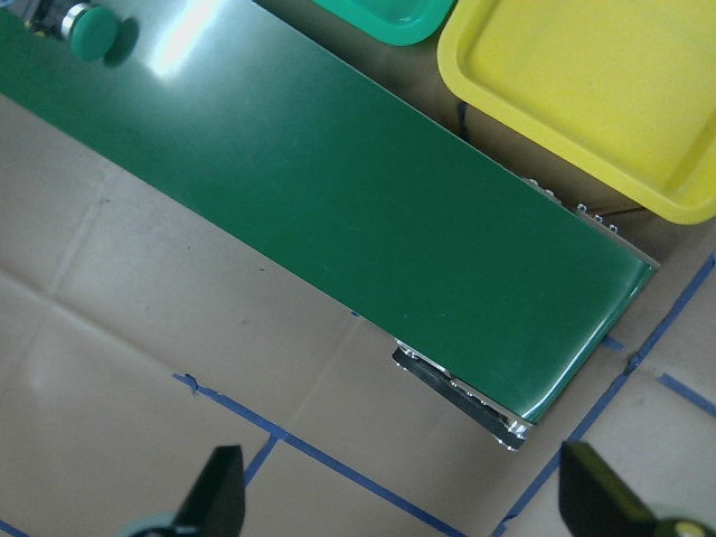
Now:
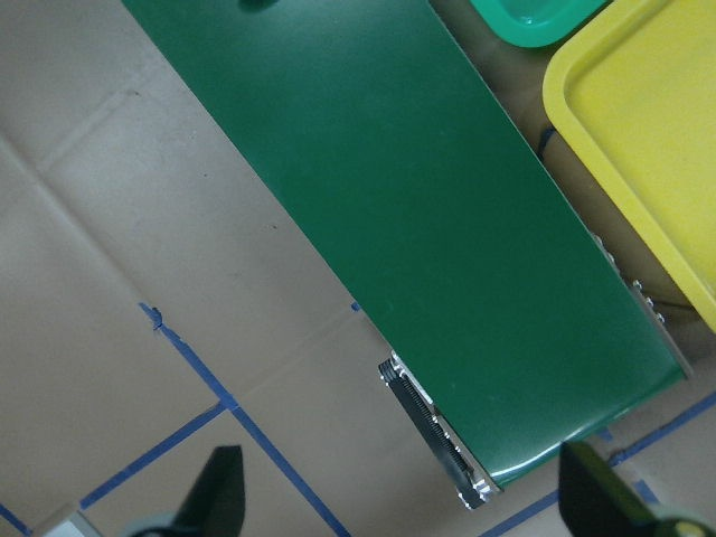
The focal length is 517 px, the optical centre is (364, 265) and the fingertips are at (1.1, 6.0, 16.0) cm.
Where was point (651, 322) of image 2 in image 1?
[606, 235]
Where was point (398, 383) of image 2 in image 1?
[414, 364]
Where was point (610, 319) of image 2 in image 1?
[568, 245]
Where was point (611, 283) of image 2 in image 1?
[556, 215]
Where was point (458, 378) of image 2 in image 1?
[460, 342]
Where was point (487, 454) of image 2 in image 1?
[510, 398]
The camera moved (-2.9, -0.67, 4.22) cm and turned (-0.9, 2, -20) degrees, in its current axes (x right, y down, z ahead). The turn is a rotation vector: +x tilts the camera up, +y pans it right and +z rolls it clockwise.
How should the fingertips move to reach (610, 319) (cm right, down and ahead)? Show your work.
Same point in image 1: (568, 245)
Lens distortion: small
Without the rotation = (568, 245) rotated by (0.9, -2, 20) degrees = (544, 304)
Shift in x = 544 - 610 = -66 px
Pixels from centre = 544 - 364 = 180 px
Depth = (focal length * move right - pixels from centre * move ahead) / shift = (517 * (-2.9) - 180 * 4.22) / (-66) = (-1499.3 - 759.6) / (-66) = -2258.9 / (-66) = 34.2 cm
Right of the camera = (x - centre x) * depth / focal length = (610 - 364) * 34.2 / 517 = 16.3 cm
Down from the camera = (y - centre y) * depth / focal length = (319 - 265) * 34.2 / 517 = 3.6 cm
Offset = (right, down, depth) - fingertips = (16.3, 3.6, 34.2) - (1.1, 6.0, 16.0) = (15.2, -2.4, 18.2) cm
If I closed now, would that point be between the fingertips? no
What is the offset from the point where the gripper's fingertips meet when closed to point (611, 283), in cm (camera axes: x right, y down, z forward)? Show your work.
Same point in image 1: (556, 215)
Lens distortion: small
Without the rotation = (556, 215) rotated by (0.9, -2, 20) degrees = (543, 272)
Shift in x = 543 - 611 = -68 px
Pixels from centre = 543 - 364 = 179 px
Depth = (focal length * move right - pixels from centre * move ahead) / shift = (517 * (-2.9) - 179 * 4.22) / (-68) = (-1499.3 - 755.38) / (-68) = -2254.68 / (-68) = 33.2 cm
Right of the camera = (x - centre x) * depth / focal length = (611 - 364) * 33.2 / 517 = 15.9 cm
Down from the camera = (y - centre y) * depth / focal length = (283 - 265) * 33.2 / 517 = 1.2 cm
Offset = (right, down, depth) - fingertips = (15.9, 1.2, 33.2) - (1.1, 6.0, 16.0) = (14.8, -4.8, 17.2) cm
If I closed now, would that point be between the fingertips? no
